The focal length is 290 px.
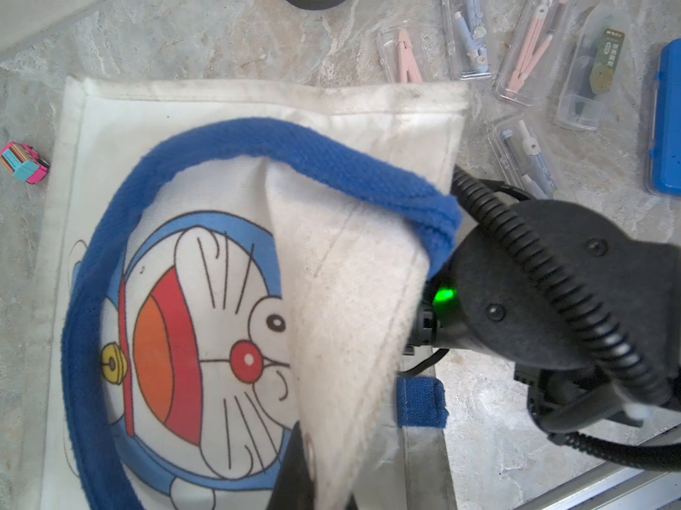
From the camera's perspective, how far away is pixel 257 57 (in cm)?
34.1

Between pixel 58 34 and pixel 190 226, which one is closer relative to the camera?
pixel 190 226

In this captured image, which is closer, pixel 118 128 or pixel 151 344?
pixel 151 344

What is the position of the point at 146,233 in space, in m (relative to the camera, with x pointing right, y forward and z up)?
(-0.091, 0.124, 0.009)

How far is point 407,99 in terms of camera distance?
108 millimetres

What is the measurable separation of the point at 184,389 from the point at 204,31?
40.2 centimetres

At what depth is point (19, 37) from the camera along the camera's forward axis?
33.5cm

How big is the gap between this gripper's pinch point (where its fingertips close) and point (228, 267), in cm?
6.4

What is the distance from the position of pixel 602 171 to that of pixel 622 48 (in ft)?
0.433

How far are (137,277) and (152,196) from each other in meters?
0.036

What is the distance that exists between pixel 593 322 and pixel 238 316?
0.395 ft

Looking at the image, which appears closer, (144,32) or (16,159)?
(16,159)

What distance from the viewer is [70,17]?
1.123 feet

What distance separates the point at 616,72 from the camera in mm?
348

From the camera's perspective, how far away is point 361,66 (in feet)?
1.126

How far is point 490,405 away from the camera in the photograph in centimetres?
29.4

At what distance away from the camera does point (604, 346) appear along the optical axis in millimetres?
96

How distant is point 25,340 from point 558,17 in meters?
0.686

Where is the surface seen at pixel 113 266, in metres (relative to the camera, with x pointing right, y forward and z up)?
(-0.110, 0.126, -0.005)

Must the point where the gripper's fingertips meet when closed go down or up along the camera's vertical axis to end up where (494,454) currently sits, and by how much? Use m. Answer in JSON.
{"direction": "down", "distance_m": 0.127}

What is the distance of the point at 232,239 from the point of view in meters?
0.115

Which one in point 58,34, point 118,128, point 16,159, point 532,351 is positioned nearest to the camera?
point 532,351

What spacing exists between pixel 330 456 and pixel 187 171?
11.5 centimetres

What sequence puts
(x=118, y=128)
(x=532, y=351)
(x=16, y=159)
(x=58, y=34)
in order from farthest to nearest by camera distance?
(x=58, y=34) > (x=16, y=159) > (x=118, y=128) > (x=532, y=351)

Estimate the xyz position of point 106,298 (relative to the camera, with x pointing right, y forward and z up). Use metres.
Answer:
(-0.115, 0.128, -0.020)

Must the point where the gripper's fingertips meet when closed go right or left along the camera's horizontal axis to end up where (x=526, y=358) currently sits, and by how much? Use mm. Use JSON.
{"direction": "right", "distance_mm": 75}

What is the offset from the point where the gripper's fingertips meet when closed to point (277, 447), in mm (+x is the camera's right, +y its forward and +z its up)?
(-14, 13, -17)
